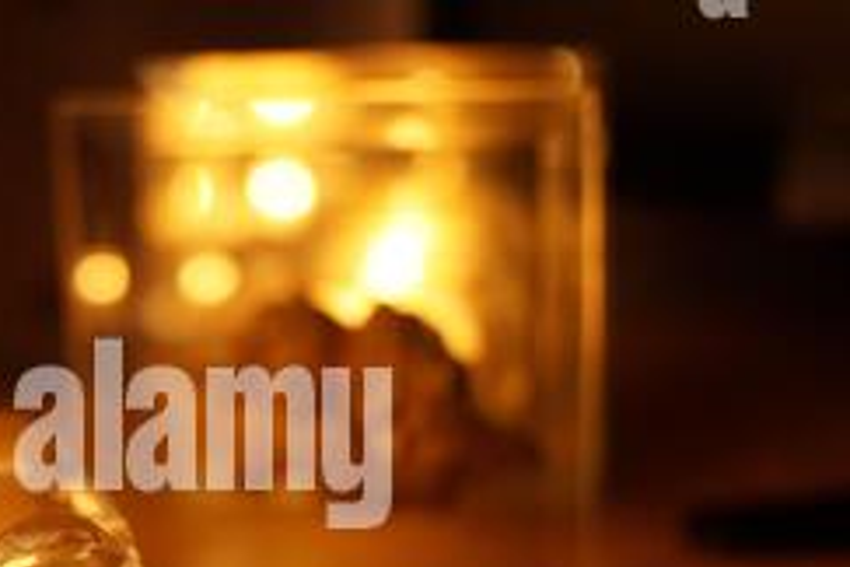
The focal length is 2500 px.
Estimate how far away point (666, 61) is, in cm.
55.1
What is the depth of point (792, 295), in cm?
58.9
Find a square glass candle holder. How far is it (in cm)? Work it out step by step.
Location: (365, 243)
Edges: (57, 131), (596, 334)
Size in pixels = sqrt((596 - 57)^2 + (334 - 131)^2) = 576 px
Physical size ≈ 10.5 cm
Depth = focal length * physical size / size in pixels = 2500 * 10.5 / 576 = 45.6 cm
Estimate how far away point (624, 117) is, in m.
0.571
